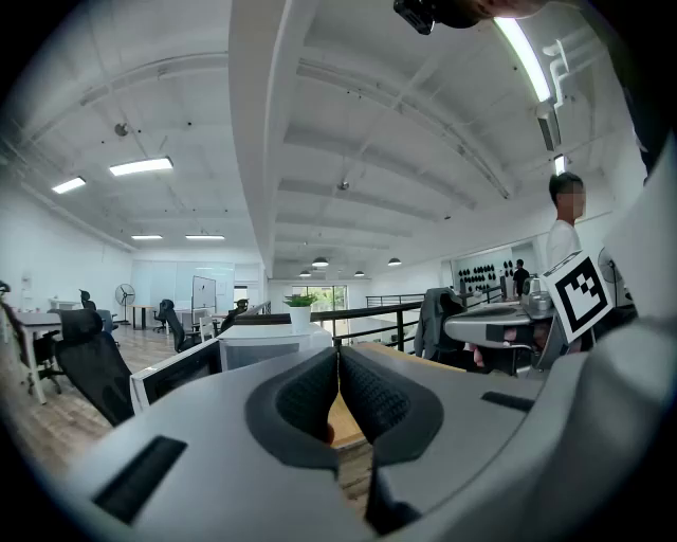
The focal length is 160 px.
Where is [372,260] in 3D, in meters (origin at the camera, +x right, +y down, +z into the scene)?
(1.626, -0.369, 7.334)

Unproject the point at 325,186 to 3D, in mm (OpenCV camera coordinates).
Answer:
(-324, -2097, 3814)

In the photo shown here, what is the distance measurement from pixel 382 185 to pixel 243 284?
219.09 inches

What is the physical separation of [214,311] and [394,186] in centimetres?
682.7

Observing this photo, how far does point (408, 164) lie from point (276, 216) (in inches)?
156.18

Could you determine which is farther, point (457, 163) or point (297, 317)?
point (457, 163)

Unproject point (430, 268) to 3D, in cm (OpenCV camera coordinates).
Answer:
(431.1, -2.3, 689.4)

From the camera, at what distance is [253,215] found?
74.01 inches

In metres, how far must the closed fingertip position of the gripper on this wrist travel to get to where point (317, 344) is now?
0.56

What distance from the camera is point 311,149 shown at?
2602 millimetres

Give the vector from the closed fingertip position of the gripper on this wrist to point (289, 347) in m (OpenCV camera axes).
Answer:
(-0.210, 0.274, 0.499)

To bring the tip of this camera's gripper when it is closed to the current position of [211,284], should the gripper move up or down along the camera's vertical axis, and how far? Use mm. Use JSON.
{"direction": "down", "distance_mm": 467}

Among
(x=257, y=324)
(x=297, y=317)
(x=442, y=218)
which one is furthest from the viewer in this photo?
(x=442, y=218)

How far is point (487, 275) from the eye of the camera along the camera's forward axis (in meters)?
5.50

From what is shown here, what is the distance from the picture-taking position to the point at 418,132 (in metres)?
2.17

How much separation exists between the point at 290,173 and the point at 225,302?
15.362 ft

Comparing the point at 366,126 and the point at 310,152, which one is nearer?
the point at 366,126

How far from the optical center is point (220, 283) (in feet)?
15.91

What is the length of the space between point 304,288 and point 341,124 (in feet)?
18.95

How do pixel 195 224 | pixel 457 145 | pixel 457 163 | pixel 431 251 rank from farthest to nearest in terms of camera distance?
pixel 431 251 → pixel 195 224 → pixel 457 163 → pixel 457 145

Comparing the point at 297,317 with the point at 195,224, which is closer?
the point at 297,317

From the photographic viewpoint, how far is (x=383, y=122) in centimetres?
203.4

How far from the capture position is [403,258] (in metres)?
7.01

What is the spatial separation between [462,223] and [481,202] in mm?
1182

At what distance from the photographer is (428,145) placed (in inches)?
95.70

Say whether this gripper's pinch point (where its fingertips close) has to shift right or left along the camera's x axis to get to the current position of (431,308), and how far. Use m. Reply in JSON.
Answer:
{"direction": "right", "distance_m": 1.005}

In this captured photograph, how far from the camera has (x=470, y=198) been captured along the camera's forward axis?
4102 mm
